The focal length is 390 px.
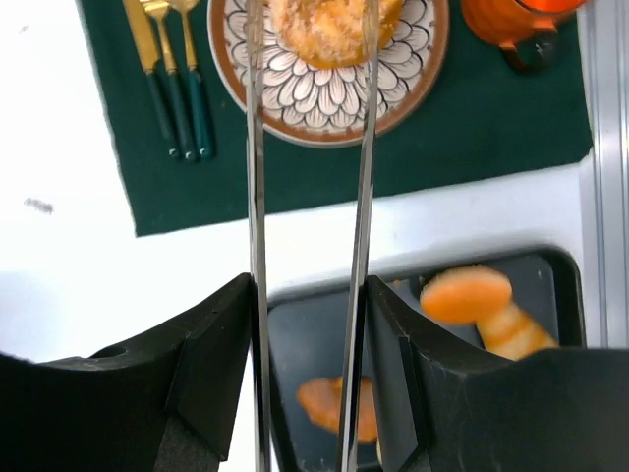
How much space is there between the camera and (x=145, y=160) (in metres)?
0.373

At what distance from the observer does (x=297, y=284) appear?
40.4 centimetres

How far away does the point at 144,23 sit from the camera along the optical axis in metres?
0.352

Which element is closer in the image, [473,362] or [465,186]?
[473,362]

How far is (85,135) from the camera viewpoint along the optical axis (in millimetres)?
378

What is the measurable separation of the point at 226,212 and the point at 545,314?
353mm

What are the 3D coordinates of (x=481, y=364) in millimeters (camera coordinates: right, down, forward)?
(25, 21, 61)

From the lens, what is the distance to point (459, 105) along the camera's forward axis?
1.212 ft

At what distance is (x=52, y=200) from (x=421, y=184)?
0.372 m

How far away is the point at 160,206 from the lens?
381mm

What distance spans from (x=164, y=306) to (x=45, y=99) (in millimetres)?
234

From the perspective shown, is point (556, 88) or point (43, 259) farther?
point (43, 259)

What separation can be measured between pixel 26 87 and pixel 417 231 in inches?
16.17

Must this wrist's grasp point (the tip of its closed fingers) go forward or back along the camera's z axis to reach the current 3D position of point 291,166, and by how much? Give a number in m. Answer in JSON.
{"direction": "forward", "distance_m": 0.227}

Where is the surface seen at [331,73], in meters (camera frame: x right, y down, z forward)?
(0.007, -0.142, 0.342)

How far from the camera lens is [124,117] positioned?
36.7 centimetres

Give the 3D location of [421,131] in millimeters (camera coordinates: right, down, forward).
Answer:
(95, -99, 373)

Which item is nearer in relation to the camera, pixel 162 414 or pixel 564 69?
pixel 162 414

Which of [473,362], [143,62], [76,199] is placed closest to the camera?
[473,362]

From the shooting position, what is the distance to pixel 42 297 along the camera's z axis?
40.3 cm

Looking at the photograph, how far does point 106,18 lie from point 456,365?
0.428 m

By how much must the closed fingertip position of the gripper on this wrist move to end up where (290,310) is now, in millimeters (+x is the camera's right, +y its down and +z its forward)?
(-29, 62, 257)

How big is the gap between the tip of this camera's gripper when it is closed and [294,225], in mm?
248

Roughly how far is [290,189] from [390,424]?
12.09 inches

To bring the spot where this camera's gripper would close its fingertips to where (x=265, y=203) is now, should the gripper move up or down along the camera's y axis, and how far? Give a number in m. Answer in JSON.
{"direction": "up", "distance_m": 0.049}

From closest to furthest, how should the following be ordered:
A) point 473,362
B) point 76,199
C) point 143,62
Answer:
point 473,362, point 143,62, point 76,199

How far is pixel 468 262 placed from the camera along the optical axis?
1.308 ft
